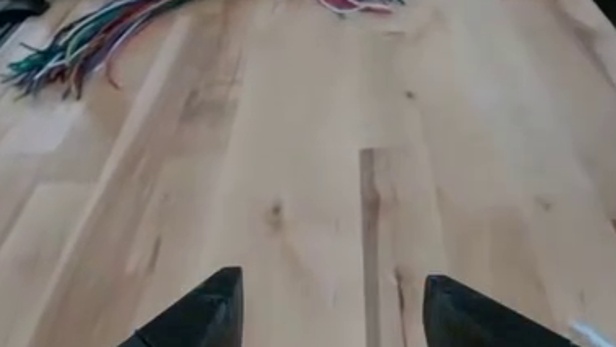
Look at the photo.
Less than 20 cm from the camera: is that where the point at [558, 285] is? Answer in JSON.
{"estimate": false}
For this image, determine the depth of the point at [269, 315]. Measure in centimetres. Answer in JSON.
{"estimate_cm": 26.0}
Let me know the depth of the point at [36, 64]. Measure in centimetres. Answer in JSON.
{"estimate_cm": 46.6}
